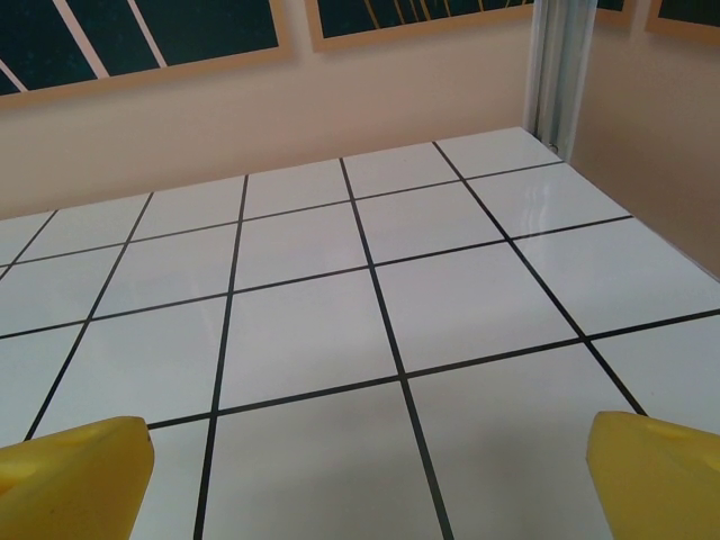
From where the picture was taken, the spot at pixel [538, 101] is about 19 inches away.
The z-distance from the camera to the spot at pixel [253, 213] is 16 inches.
Along the camera's viewing axis, the spot at pixel [60, 293] is 13 inches out.
From where the picture was taken, the spot at pixel [125, 210] is about 17 inches away.
Subtracting the depth of the spot at pixel [156, 349] from that of the spot at pixel [273, 62] gives 6 inches.
